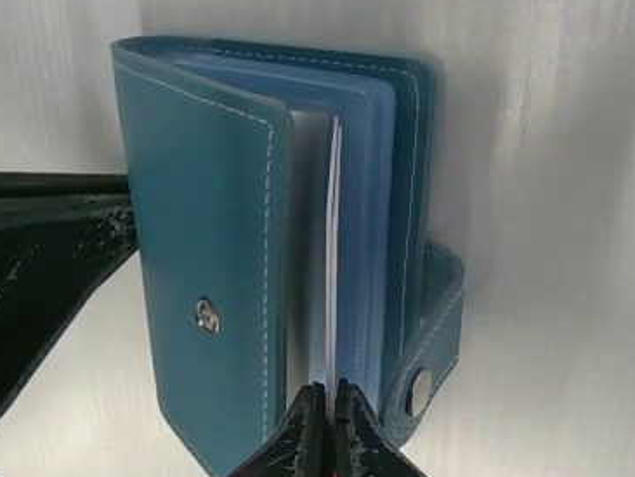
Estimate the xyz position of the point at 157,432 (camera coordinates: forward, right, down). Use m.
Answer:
(0.244, -0.058, 0.071)

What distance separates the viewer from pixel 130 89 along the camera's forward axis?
0.17 m

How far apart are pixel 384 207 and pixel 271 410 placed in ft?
0.16

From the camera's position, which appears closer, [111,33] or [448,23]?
[448,23]

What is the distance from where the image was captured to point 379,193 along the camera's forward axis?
0.14 metres

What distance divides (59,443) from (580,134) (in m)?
0.24

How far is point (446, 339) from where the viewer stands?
0.16 meters

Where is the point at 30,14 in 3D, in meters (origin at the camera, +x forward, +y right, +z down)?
(0.201, -0.081, -0.063)

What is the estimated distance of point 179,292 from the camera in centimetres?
17.1

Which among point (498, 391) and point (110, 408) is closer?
point (498, 391)

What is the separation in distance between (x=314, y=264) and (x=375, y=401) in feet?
0.12

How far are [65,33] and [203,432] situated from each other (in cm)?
11.6

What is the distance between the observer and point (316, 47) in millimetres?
159

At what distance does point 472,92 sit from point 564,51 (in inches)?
0.79

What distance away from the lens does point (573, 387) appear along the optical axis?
6.11 inches

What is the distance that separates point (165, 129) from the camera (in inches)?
6.14

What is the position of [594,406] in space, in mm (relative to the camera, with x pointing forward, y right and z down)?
(154, 66, 40)

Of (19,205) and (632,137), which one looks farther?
(19,205)

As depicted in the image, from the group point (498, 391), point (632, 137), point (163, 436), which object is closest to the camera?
point (632, 137)

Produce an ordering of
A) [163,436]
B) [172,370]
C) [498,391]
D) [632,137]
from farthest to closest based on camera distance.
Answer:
[163,436] > [172,370] > [498,391] > [632,137]

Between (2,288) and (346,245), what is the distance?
0.09 meters

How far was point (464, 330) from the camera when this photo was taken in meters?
0.17

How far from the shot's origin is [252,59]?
0.542 ft
